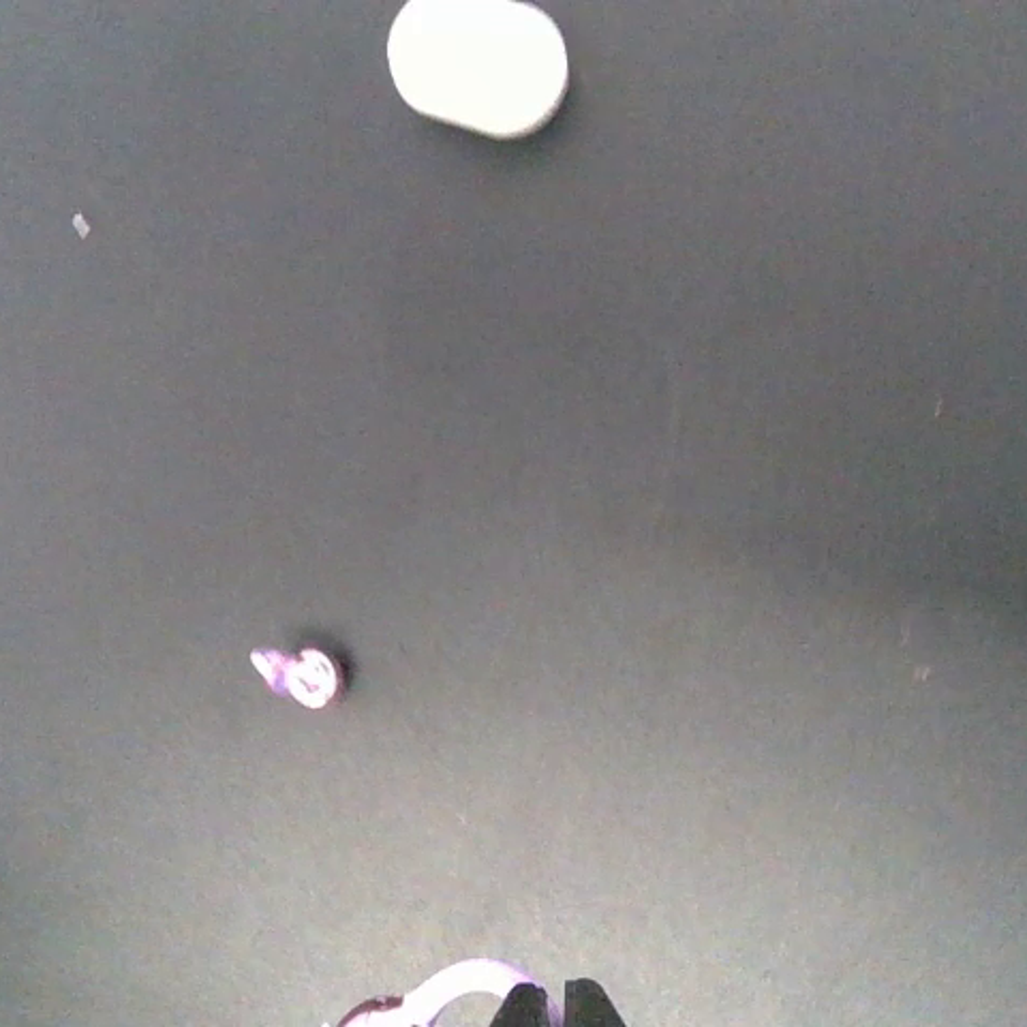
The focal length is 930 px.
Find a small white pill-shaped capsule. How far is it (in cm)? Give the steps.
Position in the image: (476, 48)
Endpoints: (390, 69), (568, 69)
Span in pixels = 568 − 390 = 178 px
Actual span ≈ 6.2 cm
Depth = focal length × actual span / span in pixels = 930 × 6.2 / 178 = 32.4 cm
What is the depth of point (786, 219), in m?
0.280
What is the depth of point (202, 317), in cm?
35.0
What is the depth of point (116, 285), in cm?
36.8
